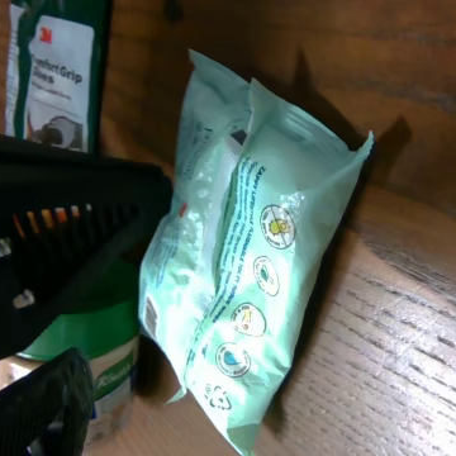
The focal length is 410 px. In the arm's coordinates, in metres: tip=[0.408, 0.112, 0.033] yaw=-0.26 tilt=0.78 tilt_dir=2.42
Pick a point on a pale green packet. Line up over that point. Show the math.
Pale green packet: at (267, 179)
Spot straight below the gripper: (365, 326)
Offset right in the picture: about -0.019 m
Offset up in the picture: about 0.046 m
Picture right, in the arm's axes = (cos(yaw), sin(yaw)) = (cos(-0.26), sin(-0.26)) = (0.966, -0.257)
Picture up, in the arm's axes = (-sin(yaw), cos(yaw)) = (0.257, 0.966)
Move = offset right * picture right + offset up * picture up = -0.019 * (0.966, -0.257) + 0.046 * (0.257, 0.966) = (-0.007, 0.049) m
Target = tip + move = (0.408, 0.112) + (-0.007, 0.049) = (0.401, 0.161) m
Length of the move = sqrt((-0.007)^2 + 0.049^2) = 0.049 m
Already lined up (within 0.02 m)? 0.049 >= 0.02, so no
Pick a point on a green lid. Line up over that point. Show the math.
Green lid: at (95, 329)
Spot straight below the gripper: (365, 326)
Offset right in the picture: about -0.111 m
Offset up in the picture: about -0.019 m
Picture right, in the arm's axes = (cos(yaw), sin(yaw)) = (cos(-0.26), sin(-0.26)) = (0.966, -0.257)
Picture up, in the arm's axes = (-sin(yaw), cos(yaw)) = (0.257, 0.966)
Move = offset right * picture right + offset up * picture up = -0.111 * (0.966, -0.257) + (-0.019) * (0.257, 0.966) = (-0.112, 0.010) m
Target = tip + move = (0.408, 0.112) + (-0.112, 0.010) = (0.296, 0.122) m
Length of the move = sqrt((-0.112)^2 + 0.010^2) = 0.112 m
Already lined up (within 0.02 m)? 0.112 >= 0.02, so no
